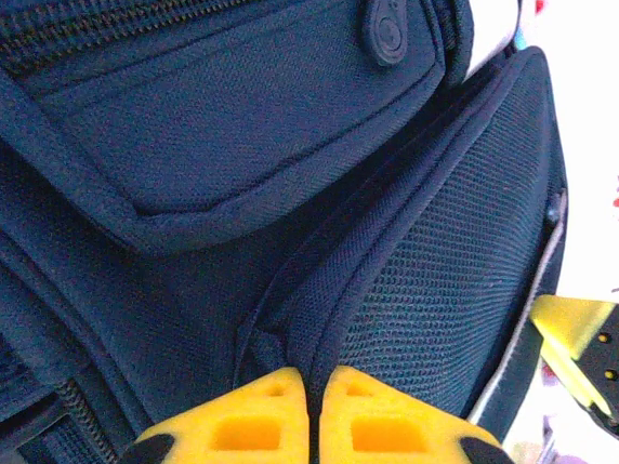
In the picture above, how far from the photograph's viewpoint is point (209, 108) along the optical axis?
0.092 metres

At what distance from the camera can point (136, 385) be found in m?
0.096

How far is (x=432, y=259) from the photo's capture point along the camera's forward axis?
0.126 meters

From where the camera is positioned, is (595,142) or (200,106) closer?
(200,106)

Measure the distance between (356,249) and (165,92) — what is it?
0.055 meters

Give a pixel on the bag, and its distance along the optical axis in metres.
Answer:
[234, 135], 0.096 metres

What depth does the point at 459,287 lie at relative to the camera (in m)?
0.141

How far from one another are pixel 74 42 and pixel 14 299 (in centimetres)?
4.9

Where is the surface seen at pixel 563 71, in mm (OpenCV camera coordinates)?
(363, -229, 601)

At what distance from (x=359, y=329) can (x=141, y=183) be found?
5.9 centimetres

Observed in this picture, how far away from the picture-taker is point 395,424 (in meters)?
0.070

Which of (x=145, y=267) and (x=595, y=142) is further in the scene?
(x=595, y=142)

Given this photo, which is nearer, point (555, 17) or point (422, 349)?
point (422, 349)

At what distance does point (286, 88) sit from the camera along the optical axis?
0.342 feet

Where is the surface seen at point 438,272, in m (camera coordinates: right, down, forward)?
(0.039, 0.012, 0.129)

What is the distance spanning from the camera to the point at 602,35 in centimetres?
56.4

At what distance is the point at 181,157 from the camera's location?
89 mm

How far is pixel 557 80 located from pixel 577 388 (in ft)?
1.719
